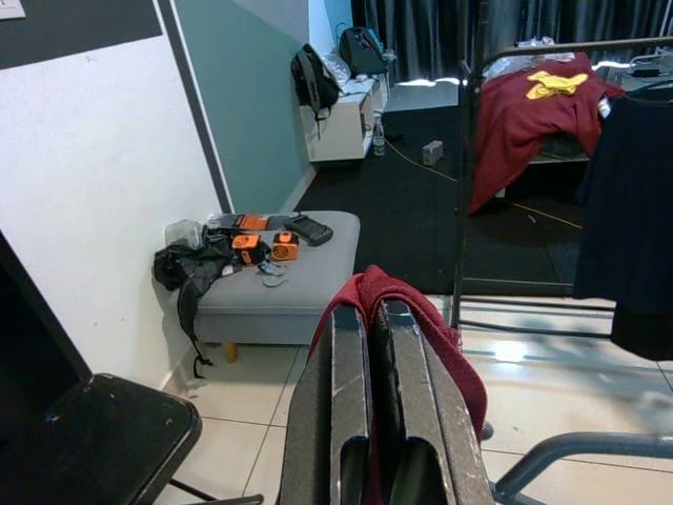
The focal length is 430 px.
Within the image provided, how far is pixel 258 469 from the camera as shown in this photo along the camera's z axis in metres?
1.035

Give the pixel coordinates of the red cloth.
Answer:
[448,363]

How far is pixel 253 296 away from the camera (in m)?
1.105

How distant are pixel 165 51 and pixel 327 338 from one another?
136.8cm

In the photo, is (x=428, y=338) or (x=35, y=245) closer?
(x=428, y=338)

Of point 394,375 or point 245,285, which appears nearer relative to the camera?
point 394,375

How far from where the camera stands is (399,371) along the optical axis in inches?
2.88

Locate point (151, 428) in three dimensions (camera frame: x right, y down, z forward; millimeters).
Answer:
(-350, 334, 792)

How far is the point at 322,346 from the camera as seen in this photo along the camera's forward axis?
0.284ft

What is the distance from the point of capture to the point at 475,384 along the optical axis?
100 mm

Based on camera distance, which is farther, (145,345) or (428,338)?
(145,345)

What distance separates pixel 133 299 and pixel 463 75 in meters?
0.976

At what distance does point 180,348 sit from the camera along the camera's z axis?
1.273 metres

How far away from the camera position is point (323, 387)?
2.94 inches

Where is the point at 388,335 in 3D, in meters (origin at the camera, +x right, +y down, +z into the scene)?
(0.010, 0.017, 0.084)

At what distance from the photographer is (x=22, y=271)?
0.822 meters

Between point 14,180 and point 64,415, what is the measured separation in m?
0.470

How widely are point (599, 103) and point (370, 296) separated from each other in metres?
1.923
